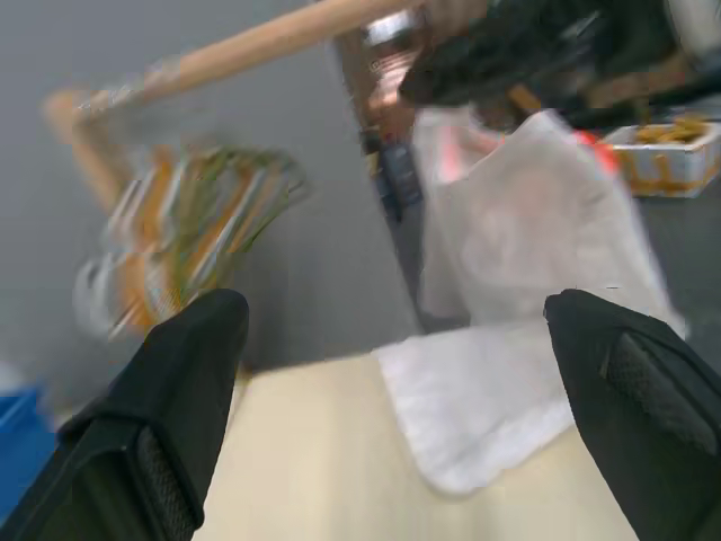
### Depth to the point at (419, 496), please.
30.2 centimetres.

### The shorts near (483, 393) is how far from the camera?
35.7 centimetres.

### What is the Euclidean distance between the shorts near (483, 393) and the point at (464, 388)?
1.8 centimetres.

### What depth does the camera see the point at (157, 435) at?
6.0 centimetres.

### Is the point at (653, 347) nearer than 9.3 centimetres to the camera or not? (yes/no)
Yes.

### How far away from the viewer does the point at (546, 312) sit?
10.1 centimetres.

